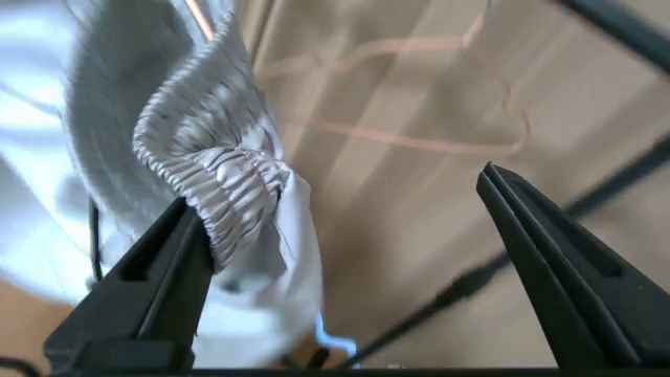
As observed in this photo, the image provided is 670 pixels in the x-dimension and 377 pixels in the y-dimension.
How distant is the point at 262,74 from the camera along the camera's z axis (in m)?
0.74

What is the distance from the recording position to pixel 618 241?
498 millimetres
